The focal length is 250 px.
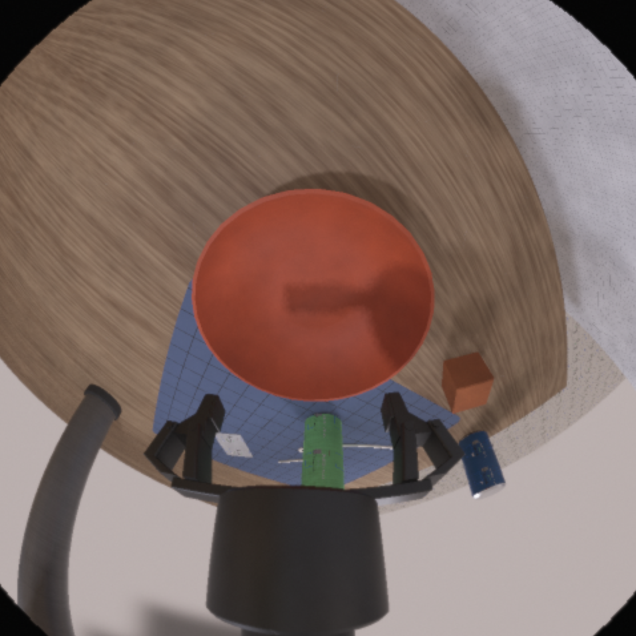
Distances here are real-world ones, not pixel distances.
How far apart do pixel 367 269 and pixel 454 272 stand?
0.088 m

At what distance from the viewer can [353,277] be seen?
219 mm

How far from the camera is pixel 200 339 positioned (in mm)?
267

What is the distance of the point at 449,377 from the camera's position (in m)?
0.261

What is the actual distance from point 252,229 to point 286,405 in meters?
0.236

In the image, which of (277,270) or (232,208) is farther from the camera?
(277,270)

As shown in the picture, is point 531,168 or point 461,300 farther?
point 531,168

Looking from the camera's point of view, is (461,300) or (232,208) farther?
(461,300)

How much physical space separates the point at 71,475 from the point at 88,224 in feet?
1.198

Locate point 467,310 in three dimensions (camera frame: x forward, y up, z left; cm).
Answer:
(23.8, 1.0, -16.0)

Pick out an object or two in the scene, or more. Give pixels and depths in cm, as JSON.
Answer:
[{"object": "can", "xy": [322, 451], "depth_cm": 27.6}, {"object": "card", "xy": [233, 445], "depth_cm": 39.8}, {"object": "bowl", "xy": [313, 294], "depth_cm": 23.0}, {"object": "block", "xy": [466, 382], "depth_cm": 23.8}]

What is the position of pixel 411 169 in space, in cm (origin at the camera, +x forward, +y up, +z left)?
(16.9, 12.0, -7.4)

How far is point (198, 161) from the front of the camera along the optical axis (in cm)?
16.7

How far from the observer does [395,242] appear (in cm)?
17.3

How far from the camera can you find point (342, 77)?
0.130 metres

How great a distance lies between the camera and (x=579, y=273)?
286 mm

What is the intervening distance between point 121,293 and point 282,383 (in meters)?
0.218

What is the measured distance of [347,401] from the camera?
317 millimetres
